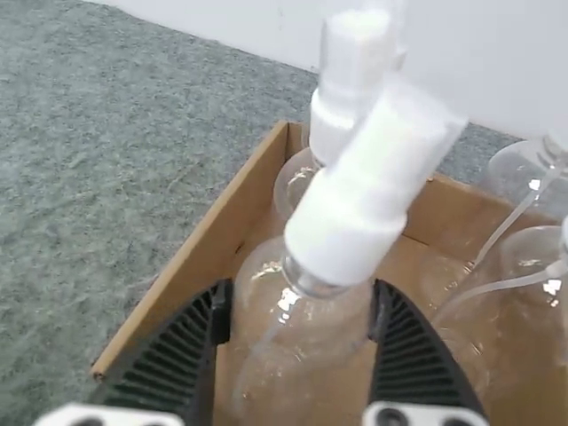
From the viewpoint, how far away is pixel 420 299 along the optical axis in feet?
0.80

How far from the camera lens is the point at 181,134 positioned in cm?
28.7

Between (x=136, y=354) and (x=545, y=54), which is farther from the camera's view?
(x=545, y=54)

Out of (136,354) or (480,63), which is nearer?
(136,354)

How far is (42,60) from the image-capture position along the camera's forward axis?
12.40 inches

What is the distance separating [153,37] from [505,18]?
27.9cm

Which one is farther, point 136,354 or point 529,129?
point 529,129

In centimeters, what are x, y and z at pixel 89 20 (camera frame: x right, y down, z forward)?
(-17.7, -16.9, 35.1)

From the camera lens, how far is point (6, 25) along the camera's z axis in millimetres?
332

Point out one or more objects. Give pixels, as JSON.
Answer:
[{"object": "tilted bottle", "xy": [306, 333]}]

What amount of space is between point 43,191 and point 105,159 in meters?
0.04

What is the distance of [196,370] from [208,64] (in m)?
0.29

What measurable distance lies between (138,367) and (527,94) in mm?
348

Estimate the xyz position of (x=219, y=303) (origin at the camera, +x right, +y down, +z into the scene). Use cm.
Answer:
(-2.2, 2.8, 12.2)

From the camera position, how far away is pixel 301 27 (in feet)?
1.07

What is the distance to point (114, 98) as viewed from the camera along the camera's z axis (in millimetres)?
300

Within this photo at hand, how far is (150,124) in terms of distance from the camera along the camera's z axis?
288mm

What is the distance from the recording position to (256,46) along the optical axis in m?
0.35
